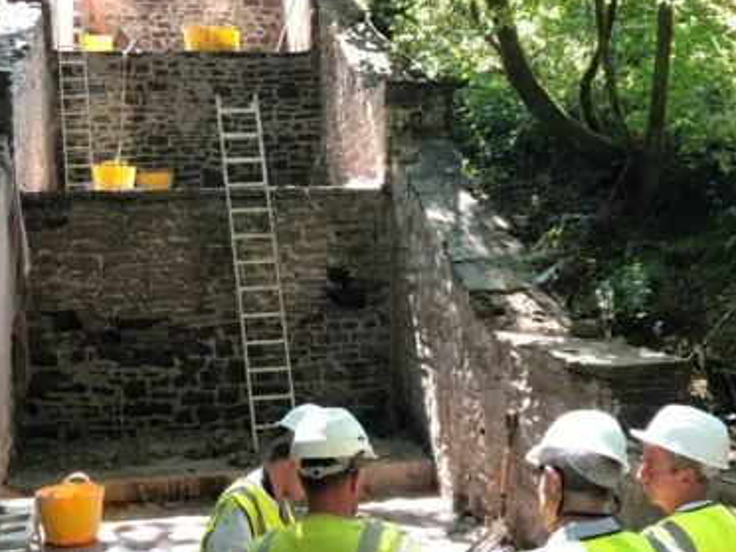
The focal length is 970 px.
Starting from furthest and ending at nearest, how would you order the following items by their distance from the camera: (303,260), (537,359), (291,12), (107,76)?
(291,12) > (107,76) > (303,260) > (537,359)

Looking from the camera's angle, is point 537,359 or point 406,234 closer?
point 537,359

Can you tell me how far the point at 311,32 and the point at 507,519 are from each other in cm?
723

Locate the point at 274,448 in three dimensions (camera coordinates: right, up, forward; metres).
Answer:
(-0.28, -0.51, 2.83)

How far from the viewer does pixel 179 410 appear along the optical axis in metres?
8.41

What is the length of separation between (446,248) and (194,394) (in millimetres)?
2708

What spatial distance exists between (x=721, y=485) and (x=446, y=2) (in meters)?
7.11

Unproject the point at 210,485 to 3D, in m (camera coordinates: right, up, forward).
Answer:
(-1.21, -1.62, 7.31)

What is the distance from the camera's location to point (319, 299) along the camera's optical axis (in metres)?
8.73

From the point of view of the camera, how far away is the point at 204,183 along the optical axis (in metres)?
11.4

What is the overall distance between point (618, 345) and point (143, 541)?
328 centimetres

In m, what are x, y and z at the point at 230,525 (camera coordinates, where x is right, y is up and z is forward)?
(-0.39, -0.71, 2.70)

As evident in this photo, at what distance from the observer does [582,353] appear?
18.3ft

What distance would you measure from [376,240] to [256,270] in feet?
3.67

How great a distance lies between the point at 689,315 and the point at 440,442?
2.12m

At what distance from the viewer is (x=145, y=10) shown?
48.1ft

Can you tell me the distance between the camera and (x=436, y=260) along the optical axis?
7.53 metres

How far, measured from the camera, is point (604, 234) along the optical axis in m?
7.45

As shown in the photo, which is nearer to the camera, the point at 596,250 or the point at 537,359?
the point at 537,359

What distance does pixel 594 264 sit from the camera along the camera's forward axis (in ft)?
23.4

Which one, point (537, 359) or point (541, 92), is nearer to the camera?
point (537, 359)

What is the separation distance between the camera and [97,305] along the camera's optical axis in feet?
27.1

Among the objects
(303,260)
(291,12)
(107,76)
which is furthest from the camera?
(291,12)
